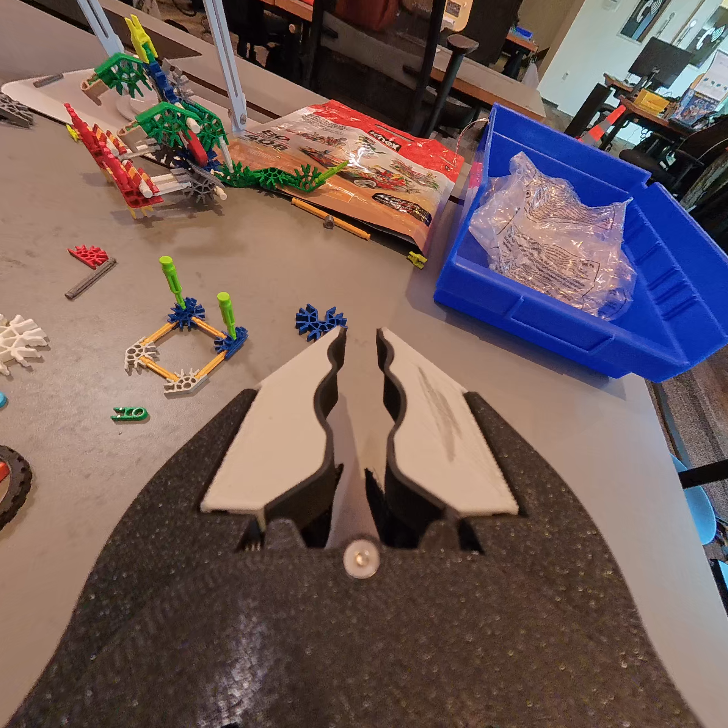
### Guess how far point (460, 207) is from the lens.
I'd say 0.362 m.

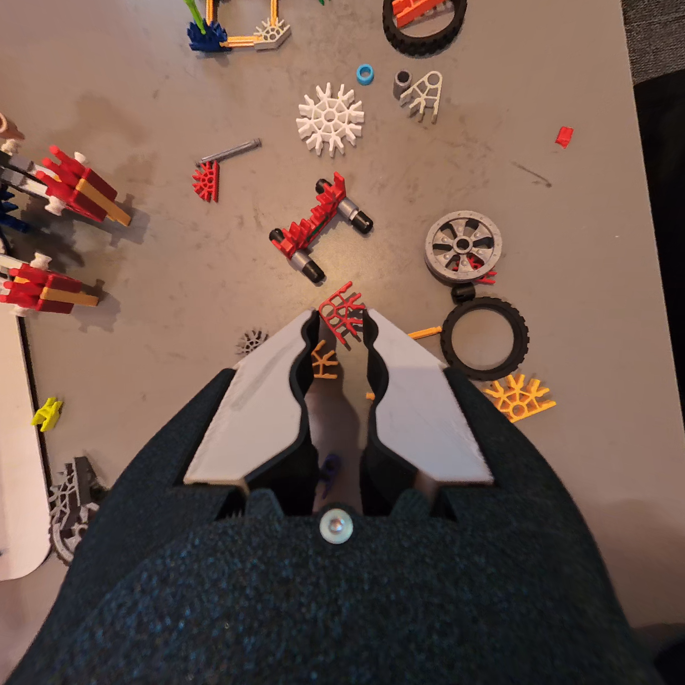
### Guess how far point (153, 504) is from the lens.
I'd say 0.058 m.

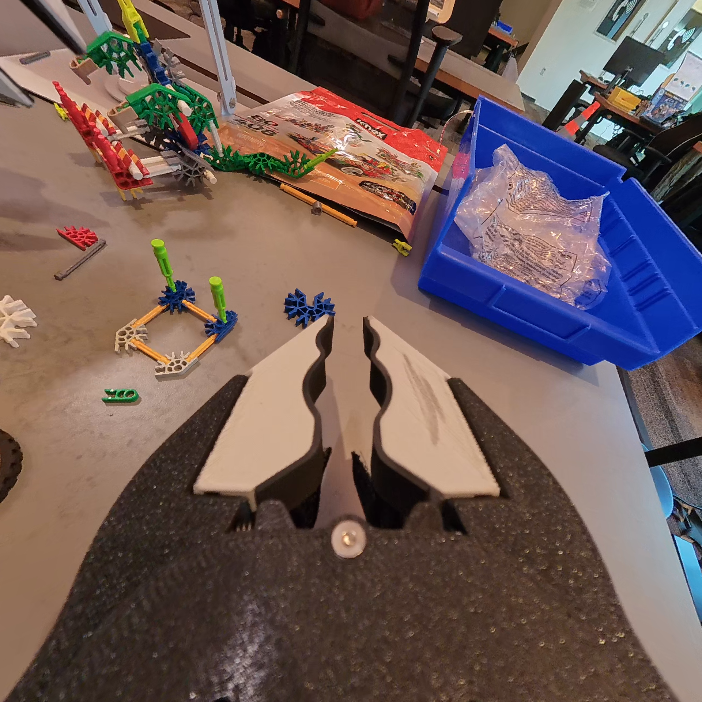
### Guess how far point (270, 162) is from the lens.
I'd say 0.293 m.

